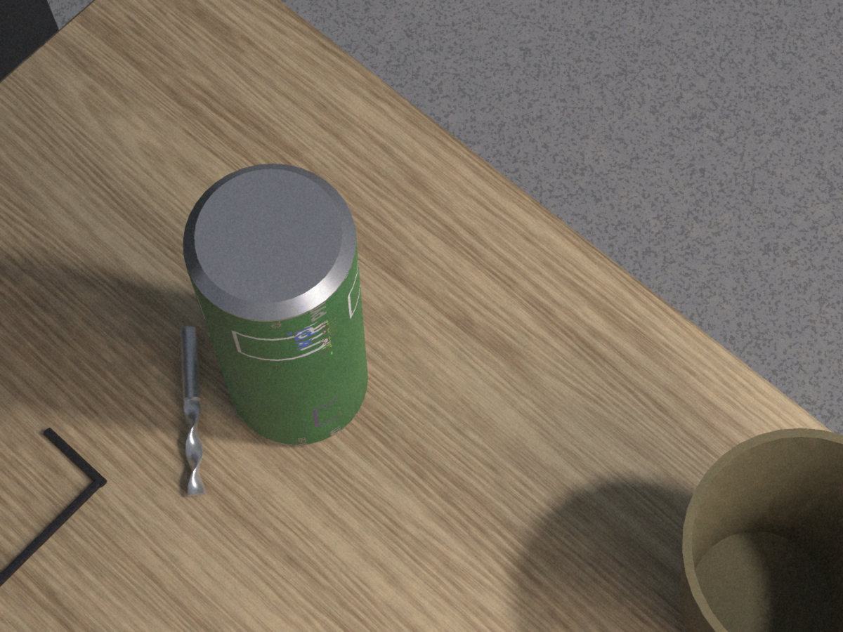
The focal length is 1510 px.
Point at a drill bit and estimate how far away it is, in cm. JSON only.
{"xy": [192, 406], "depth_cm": 57.5}
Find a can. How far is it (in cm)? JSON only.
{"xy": [281, 299], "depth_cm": 45.1}
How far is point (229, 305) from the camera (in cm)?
45.3
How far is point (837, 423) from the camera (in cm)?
135.5
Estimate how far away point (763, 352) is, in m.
1.380
